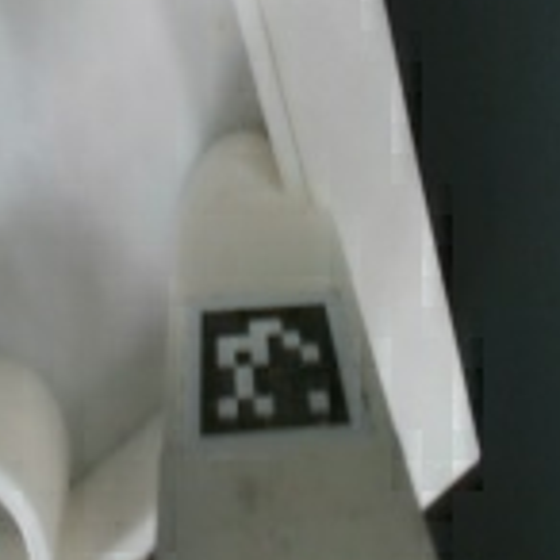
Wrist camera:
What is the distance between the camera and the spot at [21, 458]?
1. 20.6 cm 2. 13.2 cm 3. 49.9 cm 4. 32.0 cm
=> 2
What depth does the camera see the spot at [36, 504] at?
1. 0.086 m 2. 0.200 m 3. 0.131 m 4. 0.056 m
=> 3
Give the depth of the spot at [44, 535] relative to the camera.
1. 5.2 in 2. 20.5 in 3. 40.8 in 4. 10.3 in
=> 1
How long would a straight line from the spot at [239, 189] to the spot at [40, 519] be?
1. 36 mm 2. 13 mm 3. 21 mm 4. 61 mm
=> 4
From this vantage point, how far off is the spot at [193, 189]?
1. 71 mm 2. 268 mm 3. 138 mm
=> 3
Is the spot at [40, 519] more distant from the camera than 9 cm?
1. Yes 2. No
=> 1
